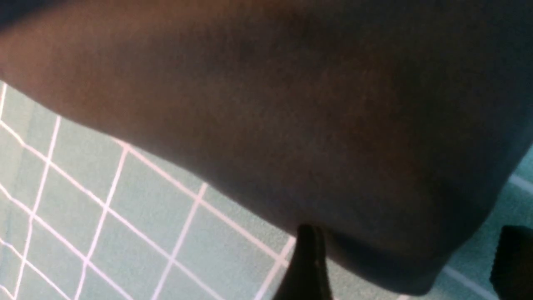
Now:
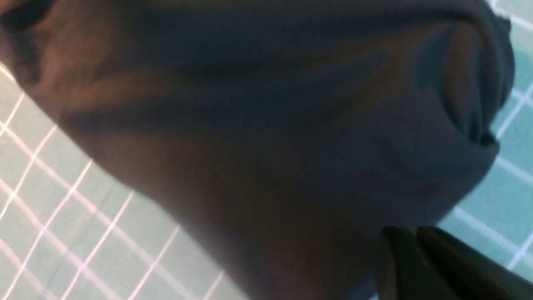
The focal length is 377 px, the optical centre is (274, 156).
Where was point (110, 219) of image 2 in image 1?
[44, 154]
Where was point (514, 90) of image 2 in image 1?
out of view
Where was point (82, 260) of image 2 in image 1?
[30, 207]
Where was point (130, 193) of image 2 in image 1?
[57, 115]
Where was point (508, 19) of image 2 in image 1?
out of view
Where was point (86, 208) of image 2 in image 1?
[16, 141]
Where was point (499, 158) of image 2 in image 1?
out of view
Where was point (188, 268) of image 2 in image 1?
[146, 213]
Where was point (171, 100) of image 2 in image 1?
out of view
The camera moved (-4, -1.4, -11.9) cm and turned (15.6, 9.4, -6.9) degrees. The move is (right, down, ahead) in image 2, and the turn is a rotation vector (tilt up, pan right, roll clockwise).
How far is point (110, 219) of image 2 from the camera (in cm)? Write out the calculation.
In image 1: (44, 154)
Lens distortion: small
With the camera's turn undone = (44, 154) rotated by (-15.6, -9.4, 6.9) degrees = (-64, 229)
Disparity in x = -64 - 110 = -174 px
Pixels from centre = -64 - 274 = -338 px
Depth = (focal length * move right - pixels from centre * move ahead) / disparity = (377 * (-4) - (-338) * (-11.9)) / (-174) = (-1508 - 4022.2) / (-174) = -5530.2 / (-174) = 31.8 cm
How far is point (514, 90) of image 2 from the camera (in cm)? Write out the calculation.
In image 1: out of view, so can't triangulate
Depth: about 24.2 cm
